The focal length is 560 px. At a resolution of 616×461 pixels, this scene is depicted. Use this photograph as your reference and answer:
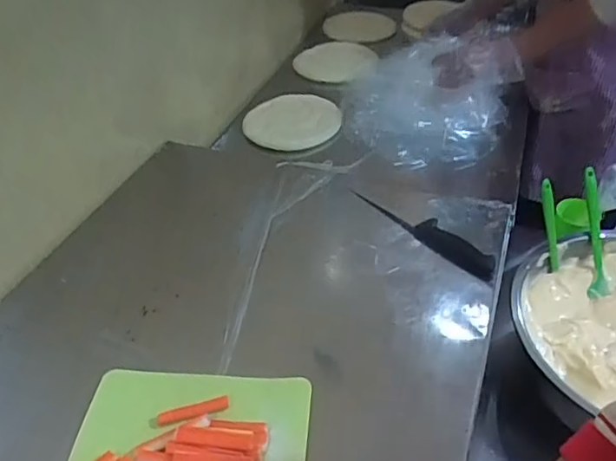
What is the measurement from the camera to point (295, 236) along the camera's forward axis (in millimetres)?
776

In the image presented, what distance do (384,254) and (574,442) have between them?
383 mm

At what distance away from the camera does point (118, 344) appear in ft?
2.226

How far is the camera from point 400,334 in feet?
2.231

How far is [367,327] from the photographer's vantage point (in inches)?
27.00

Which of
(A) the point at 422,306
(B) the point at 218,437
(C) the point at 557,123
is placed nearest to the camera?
(B) the point at 218,437

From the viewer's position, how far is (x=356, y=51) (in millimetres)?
1380

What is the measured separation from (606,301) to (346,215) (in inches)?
18.13

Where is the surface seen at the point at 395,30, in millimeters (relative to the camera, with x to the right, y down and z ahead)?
(223, -513, 1429)

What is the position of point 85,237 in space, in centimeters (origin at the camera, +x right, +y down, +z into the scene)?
(-30.3, 1.0, 75.8)

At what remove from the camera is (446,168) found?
3.506ft

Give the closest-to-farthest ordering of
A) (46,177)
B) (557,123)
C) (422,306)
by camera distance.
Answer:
1. (422,306)
2. (46,177)
3. (557,123)

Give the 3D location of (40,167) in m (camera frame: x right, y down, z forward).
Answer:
(-0.421, -0.099, 0.877)

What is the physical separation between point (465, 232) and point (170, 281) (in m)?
0.411

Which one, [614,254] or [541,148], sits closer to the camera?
[614,254]

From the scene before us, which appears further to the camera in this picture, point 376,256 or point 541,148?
point 541,148

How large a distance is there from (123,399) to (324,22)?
114.9 cm

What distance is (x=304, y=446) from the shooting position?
56.1 cm

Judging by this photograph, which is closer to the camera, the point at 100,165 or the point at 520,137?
the point at 100,165

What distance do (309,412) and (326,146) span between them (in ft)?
1.947

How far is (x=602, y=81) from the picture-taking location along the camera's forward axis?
1.084m

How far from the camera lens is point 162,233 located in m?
0.779

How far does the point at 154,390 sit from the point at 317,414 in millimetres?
183
